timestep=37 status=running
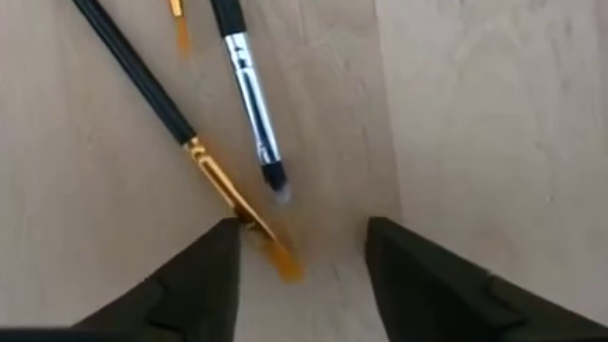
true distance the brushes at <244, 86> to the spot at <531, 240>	7.2 centimeters
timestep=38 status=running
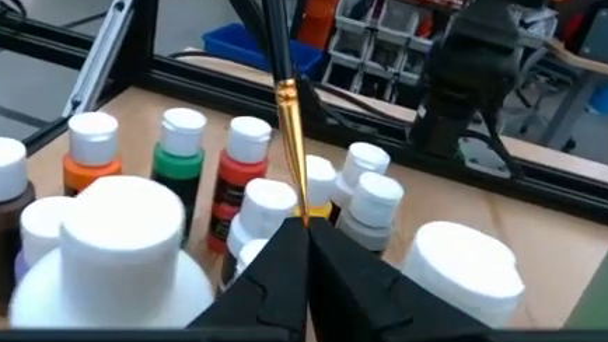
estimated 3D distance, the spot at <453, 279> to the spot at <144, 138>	37.4 centimeters
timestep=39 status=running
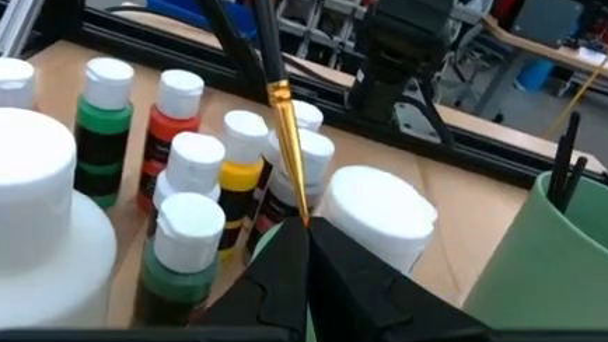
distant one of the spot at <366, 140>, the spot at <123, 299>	The spot at <366, 140>
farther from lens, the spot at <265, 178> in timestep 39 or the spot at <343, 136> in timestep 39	The spot at <343, 136> in timestep 39
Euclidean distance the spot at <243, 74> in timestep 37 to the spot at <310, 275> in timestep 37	4.9 centimeters
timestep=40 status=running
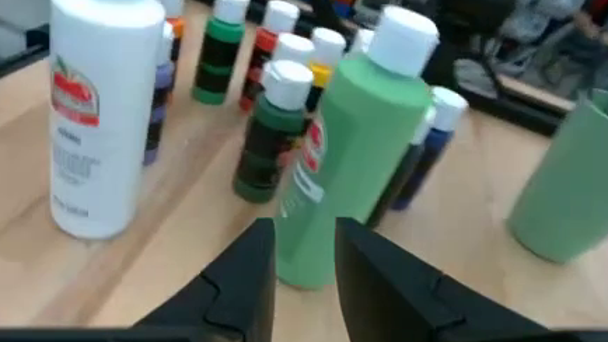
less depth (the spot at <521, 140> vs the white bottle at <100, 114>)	The white bottle at <100, 114>
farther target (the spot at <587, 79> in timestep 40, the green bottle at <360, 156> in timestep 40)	The spot at <587, 79> in timestep 40
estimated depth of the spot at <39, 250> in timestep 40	23.6 centimeters
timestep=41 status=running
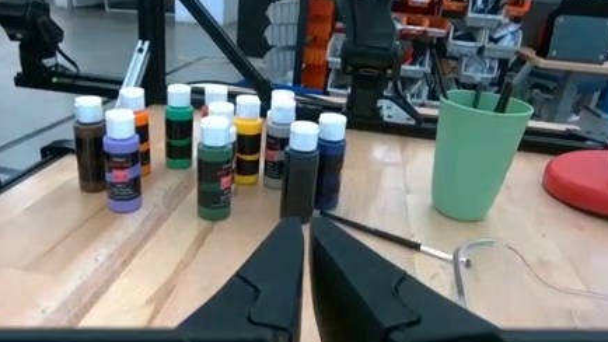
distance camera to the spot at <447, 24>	216.4 centimeters
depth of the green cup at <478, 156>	45.8 centimeters
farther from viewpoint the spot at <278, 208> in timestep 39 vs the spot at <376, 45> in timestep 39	The spot at <376, 45> in timestep 39
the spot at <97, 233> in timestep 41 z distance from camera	40.0 centimeters
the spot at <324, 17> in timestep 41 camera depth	254.4 centimeters
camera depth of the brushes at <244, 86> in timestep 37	10.0 centimeters
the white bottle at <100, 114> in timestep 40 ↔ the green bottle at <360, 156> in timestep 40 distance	12.3 centimeters
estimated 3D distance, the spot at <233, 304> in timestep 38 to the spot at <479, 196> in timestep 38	47.7 centimeters
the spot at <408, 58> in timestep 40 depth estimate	20.2 centimeters
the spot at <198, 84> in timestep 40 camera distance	39.7 centimeters
